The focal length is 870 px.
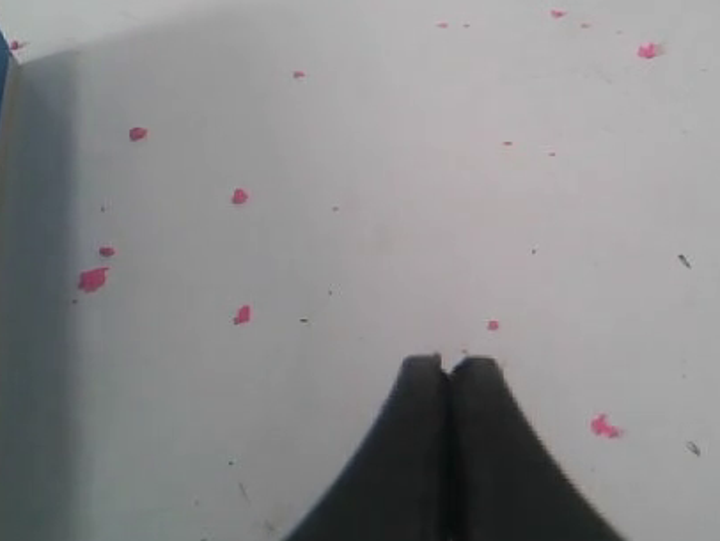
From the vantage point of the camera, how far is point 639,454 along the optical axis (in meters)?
0.263

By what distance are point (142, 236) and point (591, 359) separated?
0.668 ft

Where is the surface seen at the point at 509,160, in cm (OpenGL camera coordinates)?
(6.4, 4.7, -36.7)

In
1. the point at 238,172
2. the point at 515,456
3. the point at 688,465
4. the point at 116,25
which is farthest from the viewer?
the point at 116,25

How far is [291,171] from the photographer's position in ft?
1.308

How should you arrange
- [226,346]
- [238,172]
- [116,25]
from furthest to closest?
[116,25]
[238,172]
[226,346]

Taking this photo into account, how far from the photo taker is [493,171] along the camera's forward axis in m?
0.365

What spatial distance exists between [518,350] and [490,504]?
0.222 metres

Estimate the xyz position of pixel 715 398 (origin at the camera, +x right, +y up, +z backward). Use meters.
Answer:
(0.111, -0.040, -0.269)

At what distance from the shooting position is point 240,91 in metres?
0.457

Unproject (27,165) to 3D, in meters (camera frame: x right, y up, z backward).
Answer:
(-0.165, 0.053, -0.454)

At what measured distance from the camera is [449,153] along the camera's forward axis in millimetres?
379

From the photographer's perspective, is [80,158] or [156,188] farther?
[80,158]

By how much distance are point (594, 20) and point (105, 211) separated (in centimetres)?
25.4

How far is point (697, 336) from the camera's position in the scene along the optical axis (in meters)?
0.286

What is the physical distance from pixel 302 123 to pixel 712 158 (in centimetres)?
19.1

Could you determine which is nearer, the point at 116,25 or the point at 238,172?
the point at 238,172

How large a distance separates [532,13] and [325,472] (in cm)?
27.3

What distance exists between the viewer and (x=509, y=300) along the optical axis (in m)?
0.315

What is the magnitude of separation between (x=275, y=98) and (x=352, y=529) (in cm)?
38.5

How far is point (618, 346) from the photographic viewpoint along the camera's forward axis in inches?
11.43

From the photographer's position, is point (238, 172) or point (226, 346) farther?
point (238, 172)

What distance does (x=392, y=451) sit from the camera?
9.1 centimetres
